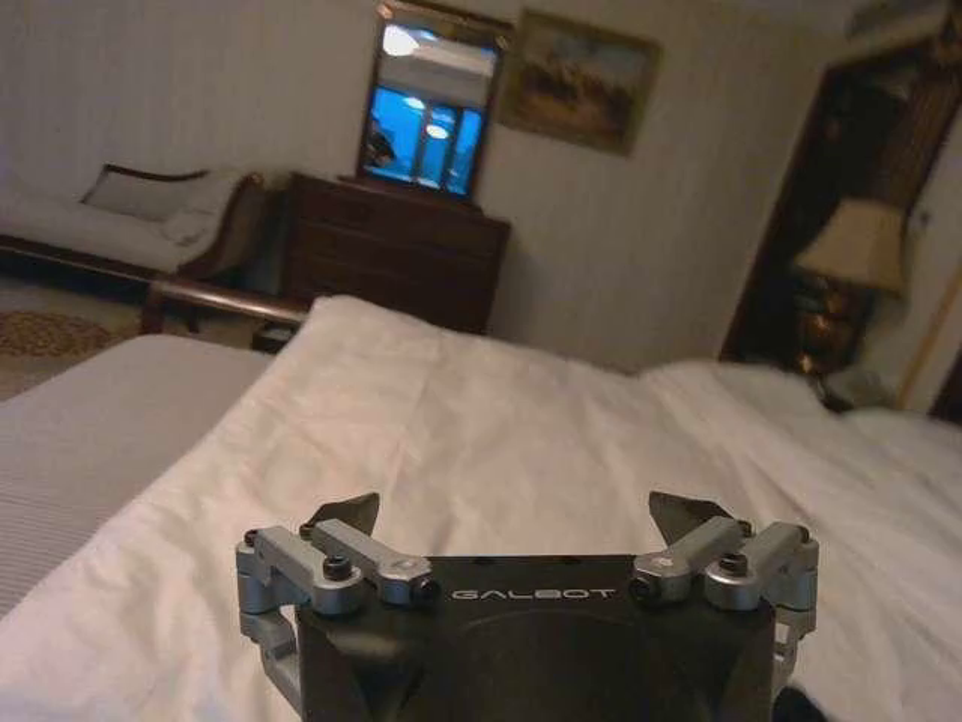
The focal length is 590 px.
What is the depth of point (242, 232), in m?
2.98
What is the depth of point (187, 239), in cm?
295.5
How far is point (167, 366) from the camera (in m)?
1.48
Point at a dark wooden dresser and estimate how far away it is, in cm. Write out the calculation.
Location: (415, 256)
Endpoints: (288, 234), (496, 274)
Span in pixels = sqrt((496 - 288)**2 + (274 - 234)**2) = 212 px
Actual span ~ 110.9 cm
Distance = focal length * actual span / span in pixels = 590 * 110.9 / 212 = 308.6 cm
